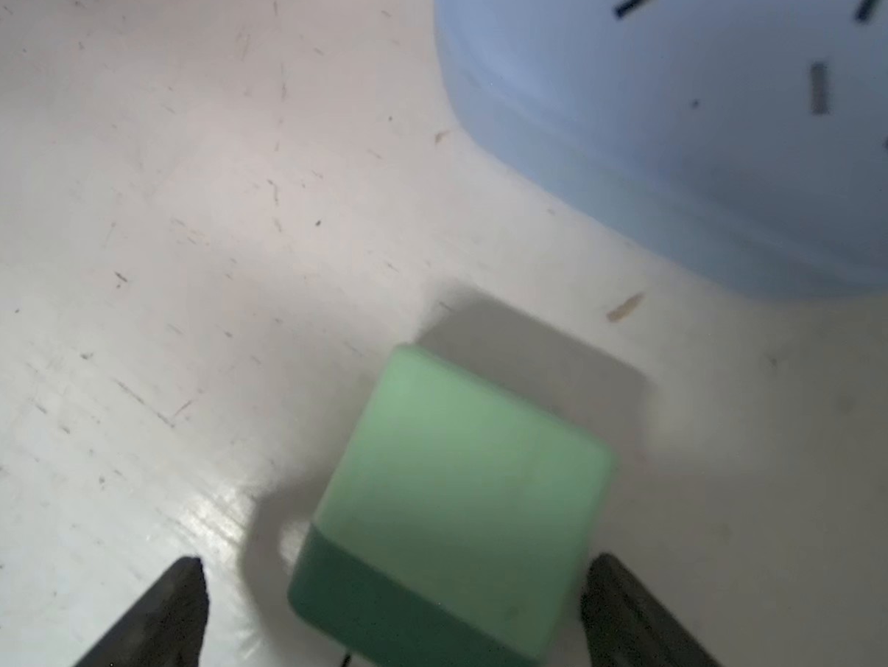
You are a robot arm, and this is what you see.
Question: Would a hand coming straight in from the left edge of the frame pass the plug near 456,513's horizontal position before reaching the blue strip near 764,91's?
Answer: Yes

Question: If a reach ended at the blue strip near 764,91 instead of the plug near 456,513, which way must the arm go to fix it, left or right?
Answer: Left

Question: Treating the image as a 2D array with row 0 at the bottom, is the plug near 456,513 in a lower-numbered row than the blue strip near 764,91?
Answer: Yes

